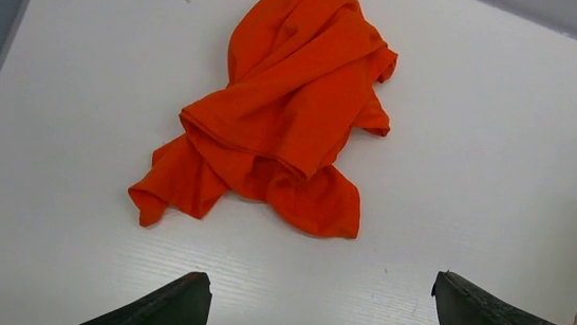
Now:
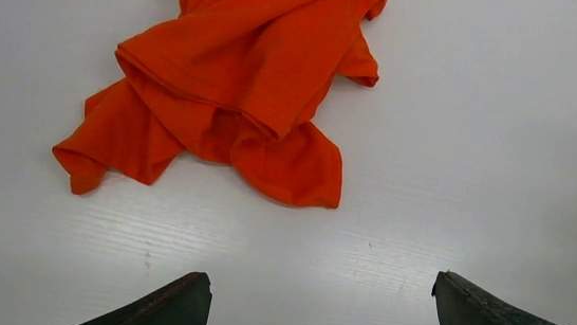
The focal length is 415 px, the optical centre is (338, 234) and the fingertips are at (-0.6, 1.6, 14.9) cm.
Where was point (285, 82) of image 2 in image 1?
[312, 134]
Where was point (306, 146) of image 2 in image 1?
[329, 186]
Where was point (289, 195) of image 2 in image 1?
[315, 227]
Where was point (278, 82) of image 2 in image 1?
[306, 133]
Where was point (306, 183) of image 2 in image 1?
[330, 217]
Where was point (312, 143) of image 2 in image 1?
[334, 183]
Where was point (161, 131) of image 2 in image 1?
[211, 175]
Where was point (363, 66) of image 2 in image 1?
[376, 119]
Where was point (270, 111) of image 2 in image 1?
[299, 157]
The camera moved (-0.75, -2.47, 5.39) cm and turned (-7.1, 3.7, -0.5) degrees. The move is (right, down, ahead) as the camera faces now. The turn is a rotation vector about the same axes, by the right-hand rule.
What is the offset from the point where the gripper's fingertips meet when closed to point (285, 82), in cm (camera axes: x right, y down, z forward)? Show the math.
Match in image 1: (312, 134)
Lens distortion: small
Corrected for the turn = (312, 134) rotated by (7.1, -3.7, 0.5) degrees = (285, 76)
Shift in y = 76 − 82 = -6 px, too small to triangulate
Estimated depth ≈ 28.8 cm
Right of the camera = (x − centre x) × depth / focal length = (285 − 338) × 28.8 / 415 = -3.7 cm
Down from the camera = (y − centre y) × depth / focal length = (82 − 234) × 28.8 / 415 = -10.5 cm
From the fingertips = (right, down, depth) − fingertips = (-3.7, -10.5, 28.8) − (-0.6, 1.6, 14.9) = (-3.1, -12.1, 13.9) cm
Would closing now pinch that exact spot? no
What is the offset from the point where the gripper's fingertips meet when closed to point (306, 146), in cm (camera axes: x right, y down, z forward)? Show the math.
Match in image 1: (329, 186)
Lens distortion: small
Corrected for the turn = (329, 186) rotated by (7.1, -3.7, 0.5) degrees = (302, 132)
Shift in y = 132 − 146 = -14 px
Pixels from centre = 132 − 234 = -102 px
Depth = (focal length × move down − pixels from centre × move ahead) / shift = (415 × (-2.47) − (-102) × 5.39) / (-14) = (-1025.05 − (-549.78)) / (-14) = -475.27 / (-14) = 33.9 cm
Right of the camera = (x − centre x) × depth / focal length = (306 − 338) × 33.9 / 415 = -2.6 cm
Down from the camera = (y − centre y) × depth / focal length = (146 − 234) × 33.9 / 415 = -7.2 cm
From the fingertips = (right, down, depth) − fingertips = (-2.6, -7.2, 33.9) − (-0.6, 1.6, 14.9) = (-2.0, -8.8, 19.0) cm
Would closing now pinch that exact spot? no
